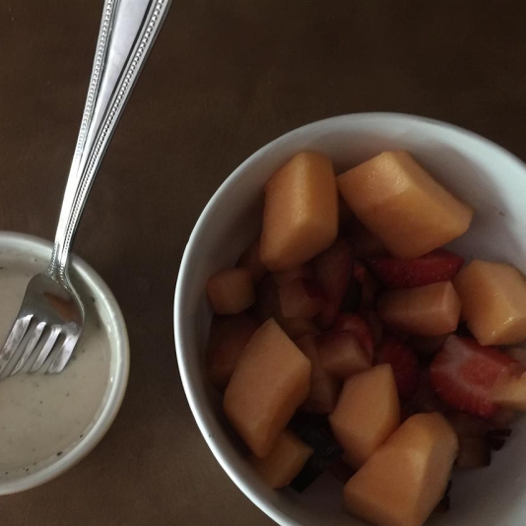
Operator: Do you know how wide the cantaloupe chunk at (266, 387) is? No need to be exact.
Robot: 24 mm
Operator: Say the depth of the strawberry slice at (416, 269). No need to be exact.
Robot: 312 mm
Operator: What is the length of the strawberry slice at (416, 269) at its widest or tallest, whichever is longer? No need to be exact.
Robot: 30 mm
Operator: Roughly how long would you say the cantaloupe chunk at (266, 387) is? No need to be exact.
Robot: 39 mm
